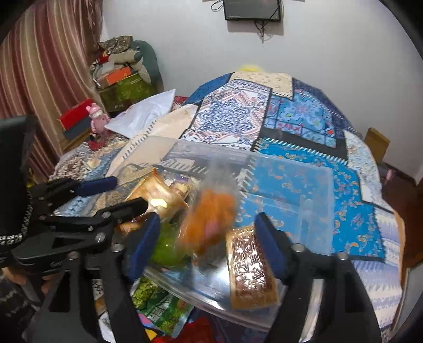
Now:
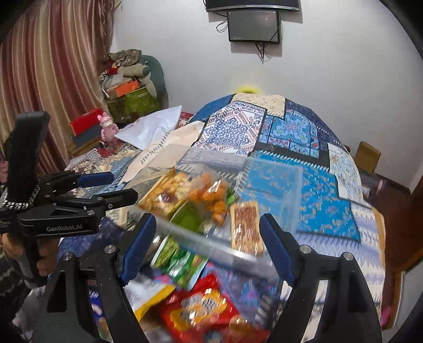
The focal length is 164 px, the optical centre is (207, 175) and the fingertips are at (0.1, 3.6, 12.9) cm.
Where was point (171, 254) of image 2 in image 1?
[148, 295]
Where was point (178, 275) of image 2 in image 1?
[159, 320]
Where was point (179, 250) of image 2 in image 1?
[158, 291]
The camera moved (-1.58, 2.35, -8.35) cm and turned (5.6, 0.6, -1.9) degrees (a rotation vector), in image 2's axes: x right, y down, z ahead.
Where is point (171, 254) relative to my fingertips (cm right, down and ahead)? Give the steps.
Match in image 1: (148, 295)
Lens distortion: too large to triangulate
Depth by eye ≈ 19.4 cm
Right of the camera ≈ -4.6 cm
Down from the camera ≈ 10.4 cm
Offset = (right, down, depth) - fingertips = (-4.6, 10.4, 19.4) - (0.1, 3.6, 12.9) = (-4.7, 6.8, 6.5) cm
Between the fingers? no
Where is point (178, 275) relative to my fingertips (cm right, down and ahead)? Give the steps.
Match in image 1: (159, 320)
Lens distortion: too large to triangulate
Depth by eye ≈ 17.6 cm
Right of the camera ≈ -3.6 cm
Down from the camera ≈ 12.6 cm
Offset = (right, down, depth) - fingertips = (-3.6, 12.6, 17.6) - (0.1, 3.6, 12.9) = (-3.7, 9.0, 4.7) cm
Between the fingers? no
